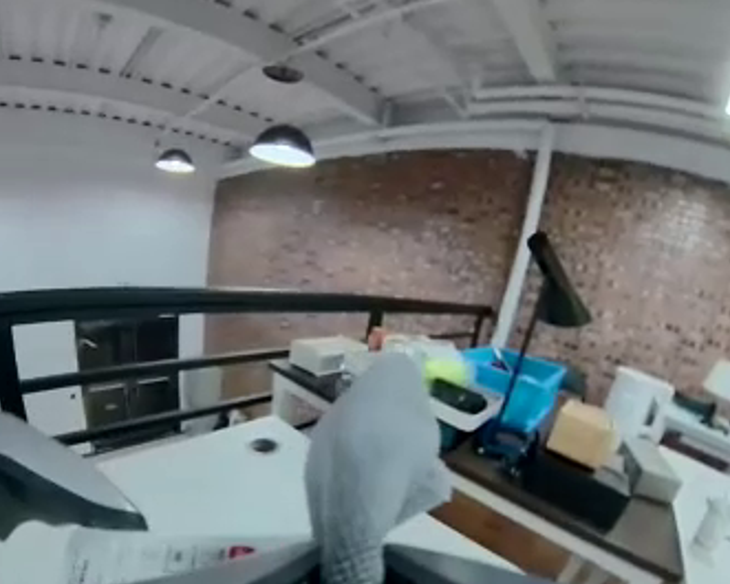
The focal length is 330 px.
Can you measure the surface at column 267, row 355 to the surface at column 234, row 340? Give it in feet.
15.3ft

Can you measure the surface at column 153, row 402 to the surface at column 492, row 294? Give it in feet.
15.6ft

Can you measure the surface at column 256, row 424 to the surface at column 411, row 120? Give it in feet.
11.9ft

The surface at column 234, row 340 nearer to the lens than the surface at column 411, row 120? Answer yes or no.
No

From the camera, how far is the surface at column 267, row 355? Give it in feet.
3.7ft

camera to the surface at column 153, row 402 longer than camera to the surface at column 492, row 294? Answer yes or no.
Yes

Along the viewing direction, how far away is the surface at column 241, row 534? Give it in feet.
1.1ft

